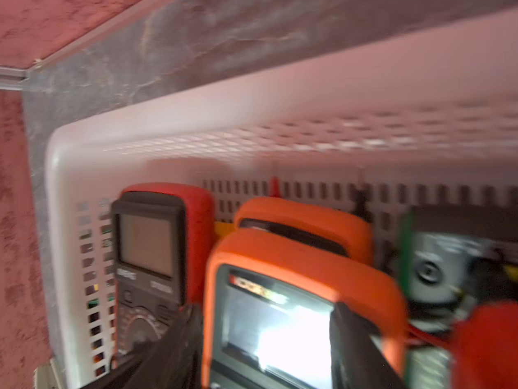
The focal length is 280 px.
- How much should the hand move in the plane perpendicular to the gripper's axis to point right at the orange multimeter near <298, 258>?
- right by 1.4 centimeters, up by 0.5 centimeters
- How much more forward travel do the fingers need to be level with the orange multimeter near <298, 258>?
- 2.2 centimeters
